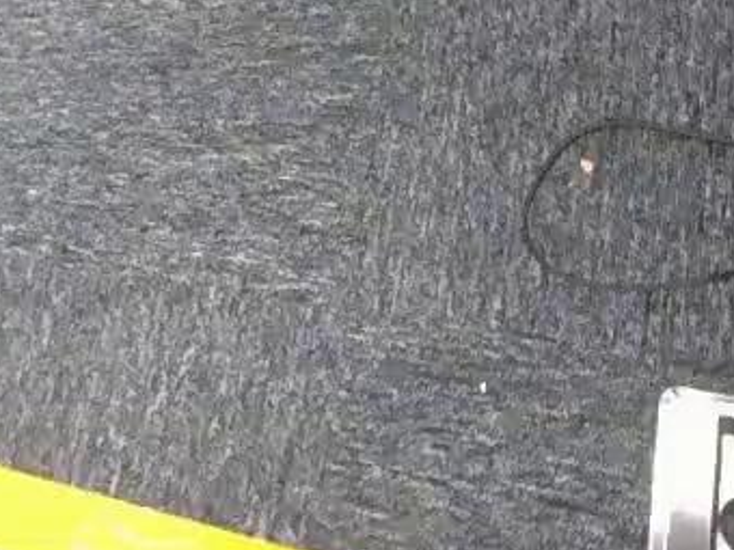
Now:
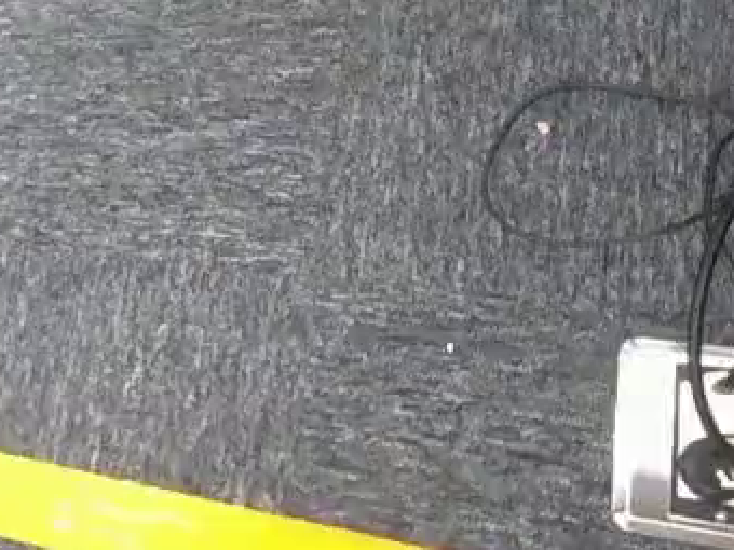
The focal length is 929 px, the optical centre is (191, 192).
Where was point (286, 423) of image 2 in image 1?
[311, 457]
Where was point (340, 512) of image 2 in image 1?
out of view
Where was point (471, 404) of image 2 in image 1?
[504, 447]
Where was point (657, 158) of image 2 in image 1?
[705, 202]
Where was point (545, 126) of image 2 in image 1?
[588, 164]
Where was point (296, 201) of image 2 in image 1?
[330, 230]
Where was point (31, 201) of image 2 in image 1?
[59, 218]
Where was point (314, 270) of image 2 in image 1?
[345, 301]
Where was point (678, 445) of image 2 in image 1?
[719, 500]
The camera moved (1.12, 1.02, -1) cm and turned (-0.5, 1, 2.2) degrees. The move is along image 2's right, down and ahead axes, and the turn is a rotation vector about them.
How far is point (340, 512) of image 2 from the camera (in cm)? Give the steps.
Match in image 1: out of view, so can't triangulate
Depth by eye ≈ 58.9 cm
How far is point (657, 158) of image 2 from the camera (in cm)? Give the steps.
Match in image 1: (705, 202)
Lens distortion: small
Without the rotation = (705, 202) rotated by (0.5, -1, -2.2) degrees = (684, 175)
Parallax in x = 684 - 657 = 27 px
Pixels from centre = 684 - 191 = 493 px
Depth = (focal length * move right - pixels from centre * move ahead) / parallax = (929 * 1.12 - 493 * (-1)) / 27 = (1040.48 - (-493)) / 27 = 1533.48 / 27 = 56.8 cm
